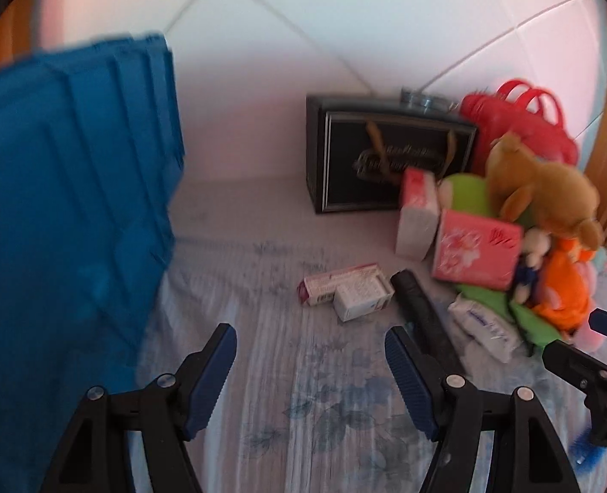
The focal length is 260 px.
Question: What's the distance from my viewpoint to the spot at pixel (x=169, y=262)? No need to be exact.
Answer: 34 centimetres

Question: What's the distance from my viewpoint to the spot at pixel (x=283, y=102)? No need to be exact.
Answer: 43 centimetres

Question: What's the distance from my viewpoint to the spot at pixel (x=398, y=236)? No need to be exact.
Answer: 34 centimetres

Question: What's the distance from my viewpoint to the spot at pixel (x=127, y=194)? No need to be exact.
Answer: 18 centimetres

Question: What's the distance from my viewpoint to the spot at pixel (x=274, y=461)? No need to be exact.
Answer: 17 centimetres

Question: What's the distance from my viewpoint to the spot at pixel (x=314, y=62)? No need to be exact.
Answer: 38 centimetres

